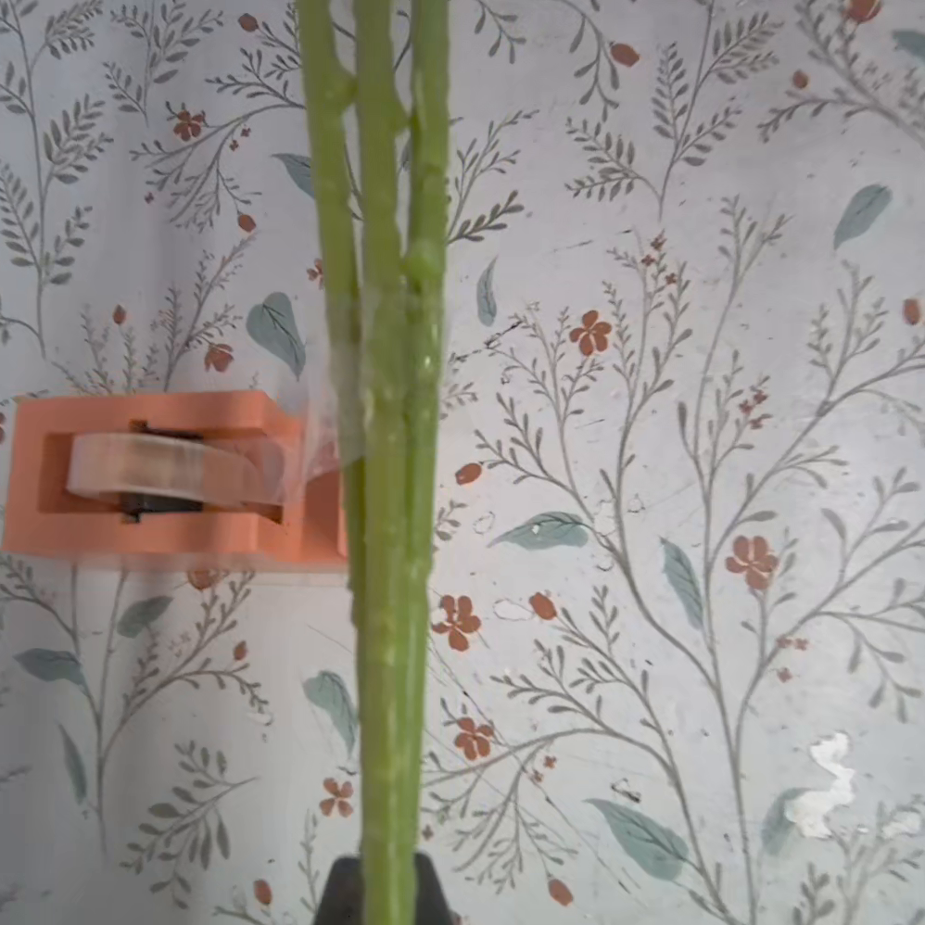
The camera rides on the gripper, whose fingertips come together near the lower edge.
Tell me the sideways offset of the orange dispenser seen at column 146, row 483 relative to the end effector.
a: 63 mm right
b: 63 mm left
b

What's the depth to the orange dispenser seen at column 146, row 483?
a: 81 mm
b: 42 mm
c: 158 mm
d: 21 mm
c

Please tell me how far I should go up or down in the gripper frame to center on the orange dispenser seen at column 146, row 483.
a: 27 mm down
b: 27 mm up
b

